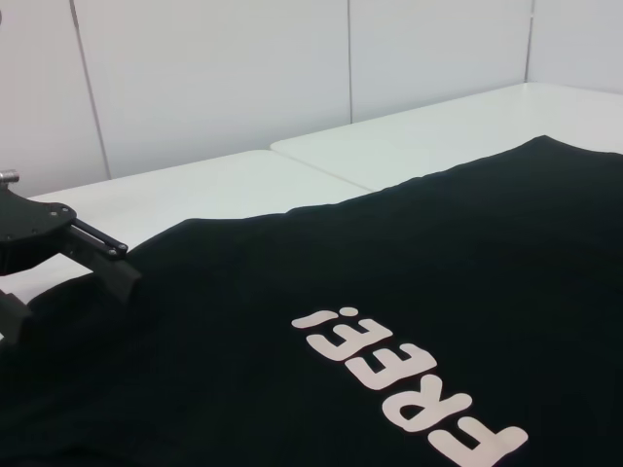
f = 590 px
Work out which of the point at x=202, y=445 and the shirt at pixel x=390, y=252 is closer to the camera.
The point at x=202, y=445
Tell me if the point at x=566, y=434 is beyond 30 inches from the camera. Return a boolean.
False
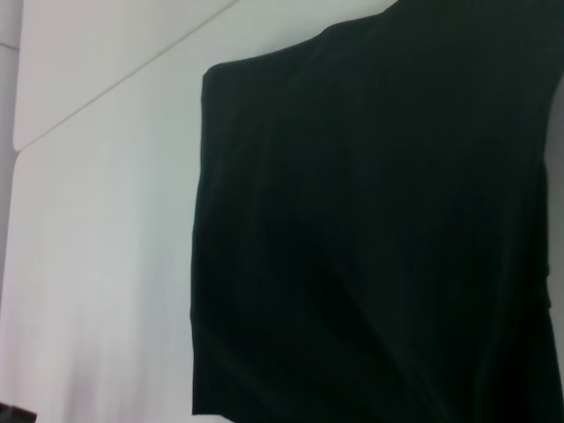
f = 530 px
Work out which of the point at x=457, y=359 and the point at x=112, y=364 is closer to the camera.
The point at x=457, y=359
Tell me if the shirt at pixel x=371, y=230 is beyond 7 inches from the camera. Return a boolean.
True
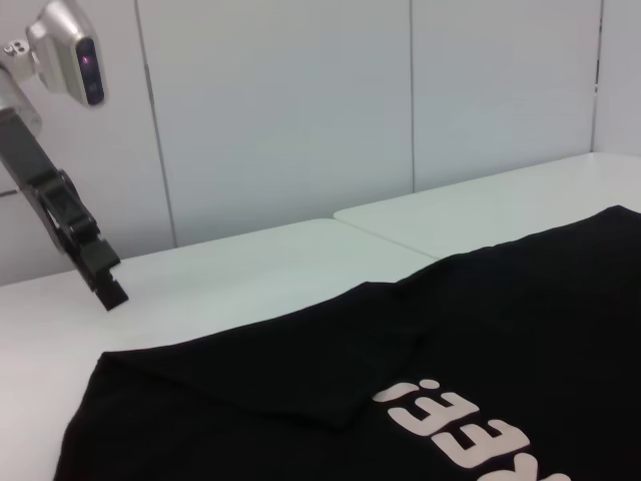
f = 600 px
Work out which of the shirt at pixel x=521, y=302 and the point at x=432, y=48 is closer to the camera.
The shirt at pixel x=521, y=302
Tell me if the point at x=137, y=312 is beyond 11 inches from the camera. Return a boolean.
True
